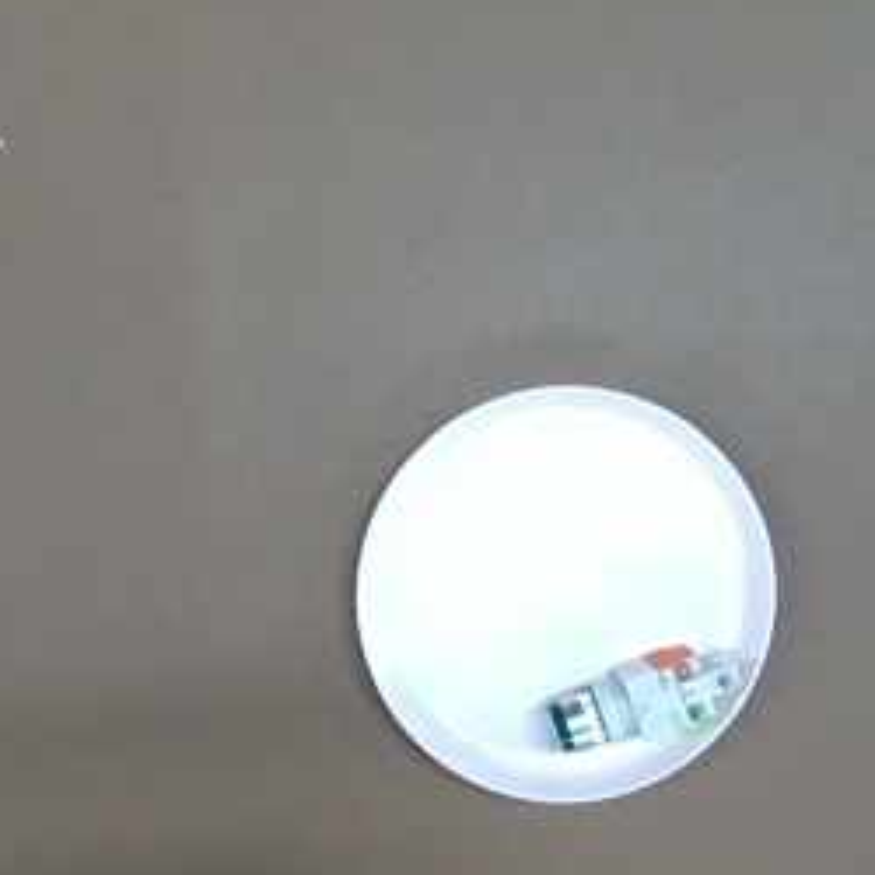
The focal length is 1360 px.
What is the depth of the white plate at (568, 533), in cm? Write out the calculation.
Actual size ≈ 18.5 cm
Edges: (358, 593), (775, 593)
Apparent size = 775 - 358 = 417 px
Depth = focal length * actual size / apparent size = 1360 * 18.5 / 417 = 60.3 cm
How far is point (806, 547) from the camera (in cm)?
61.2
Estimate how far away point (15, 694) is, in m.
0.631
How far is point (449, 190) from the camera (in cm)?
59.8
